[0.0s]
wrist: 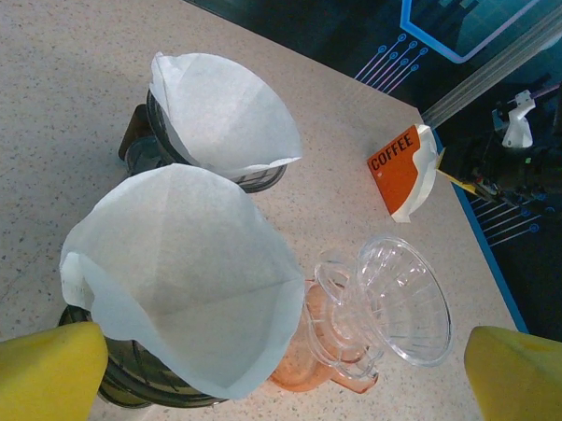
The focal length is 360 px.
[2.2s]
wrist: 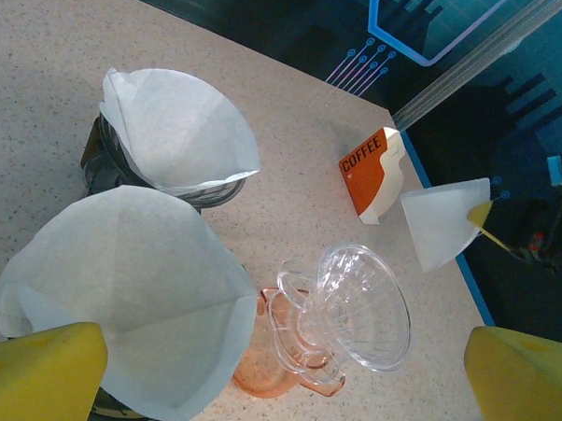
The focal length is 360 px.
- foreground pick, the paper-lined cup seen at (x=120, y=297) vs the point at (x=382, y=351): The paper-lined cup seen at (x=120, y=297)
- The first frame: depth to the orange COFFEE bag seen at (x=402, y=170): 604 mm
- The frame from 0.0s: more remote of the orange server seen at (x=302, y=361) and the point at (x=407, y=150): The point at (x=407, y=150)
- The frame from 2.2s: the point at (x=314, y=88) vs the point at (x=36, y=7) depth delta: 329 mm
